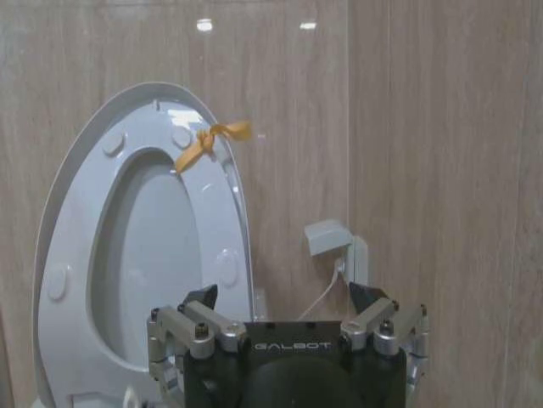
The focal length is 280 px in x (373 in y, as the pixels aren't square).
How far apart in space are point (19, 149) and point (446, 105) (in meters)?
0.942

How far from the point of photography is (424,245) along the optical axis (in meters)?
0.413

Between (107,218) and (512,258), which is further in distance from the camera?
(107,218)

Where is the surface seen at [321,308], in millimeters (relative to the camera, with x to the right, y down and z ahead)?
(129, 197, 732)

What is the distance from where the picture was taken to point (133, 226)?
0.519 m

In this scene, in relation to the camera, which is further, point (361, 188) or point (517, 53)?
point (361, 188)

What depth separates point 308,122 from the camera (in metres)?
0.741

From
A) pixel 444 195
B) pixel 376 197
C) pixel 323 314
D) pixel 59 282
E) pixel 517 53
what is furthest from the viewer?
pixel 323 314

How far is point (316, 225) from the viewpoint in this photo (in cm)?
68.6

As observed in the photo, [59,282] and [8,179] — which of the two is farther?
[8,179]

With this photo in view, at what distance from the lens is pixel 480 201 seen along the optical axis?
30.8 cm

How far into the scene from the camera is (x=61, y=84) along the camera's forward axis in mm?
700

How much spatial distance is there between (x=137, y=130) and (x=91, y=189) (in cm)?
11.4

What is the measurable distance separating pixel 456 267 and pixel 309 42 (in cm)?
56.8

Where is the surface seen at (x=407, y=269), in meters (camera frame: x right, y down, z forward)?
(0.225, 0.076, 0.458)

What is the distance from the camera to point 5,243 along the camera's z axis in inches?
27.19

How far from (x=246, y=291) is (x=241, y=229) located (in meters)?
0.073

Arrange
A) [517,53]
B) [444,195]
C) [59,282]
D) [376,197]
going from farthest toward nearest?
[376,197] → [59,282] → [444,195] → [517,53]

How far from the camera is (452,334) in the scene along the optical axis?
353 mm

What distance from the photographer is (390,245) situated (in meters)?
0.516

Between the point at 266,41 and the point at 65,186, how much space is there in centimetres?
52.7

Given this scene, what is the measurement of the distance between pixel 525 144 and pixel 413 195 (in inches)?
7.32

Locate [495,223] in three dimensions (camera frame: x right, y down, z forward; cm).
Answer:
(23.7, 1.1, 28.9)
